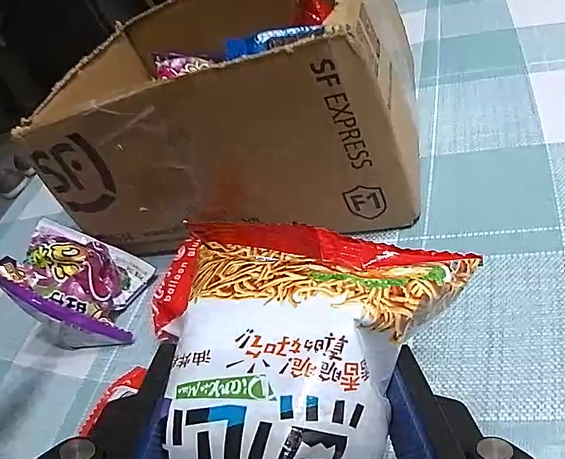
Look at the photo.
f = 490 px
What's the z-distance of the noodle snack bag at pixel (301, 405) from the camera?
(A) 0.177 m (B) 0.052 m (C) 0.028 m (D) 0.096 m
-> D
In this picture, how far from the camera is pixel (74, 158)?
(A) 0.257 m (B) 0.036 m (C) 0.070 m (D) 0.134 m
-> A
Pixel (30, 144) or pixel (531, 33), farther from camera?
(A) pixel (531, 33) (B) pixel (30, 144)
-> A
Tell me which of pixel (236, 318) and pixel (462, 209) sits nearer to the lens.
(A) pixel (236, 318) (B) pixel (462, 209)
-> A
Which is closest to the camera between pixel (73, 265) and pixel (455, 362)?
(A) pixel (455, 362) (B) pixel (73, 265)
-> A
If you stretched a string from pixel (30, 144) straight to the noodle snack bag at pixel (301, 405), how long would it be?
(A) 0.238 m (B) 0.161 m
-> A
